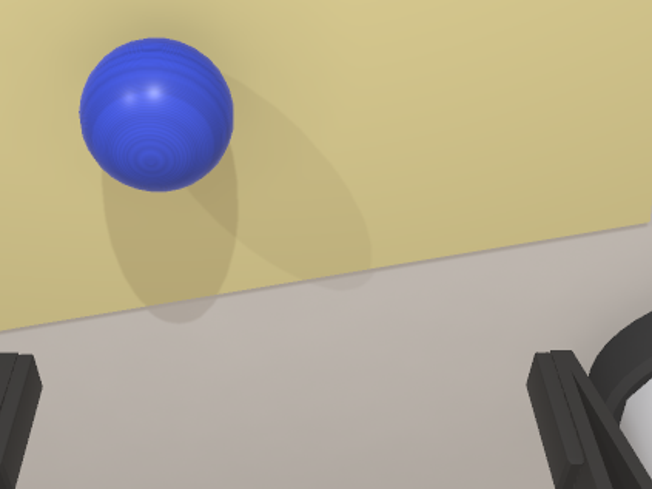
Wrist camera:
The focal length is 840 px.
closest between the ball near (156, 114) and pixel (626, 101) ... The ball near (156, 114).
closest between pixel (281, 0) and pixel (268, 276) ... Pixel (281, 0).
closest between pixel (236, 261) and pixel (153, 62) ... Pixel (153, 62).
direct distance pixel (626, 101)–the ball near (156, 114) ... 14.8cm.
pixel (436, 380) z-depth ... 35.8cm.
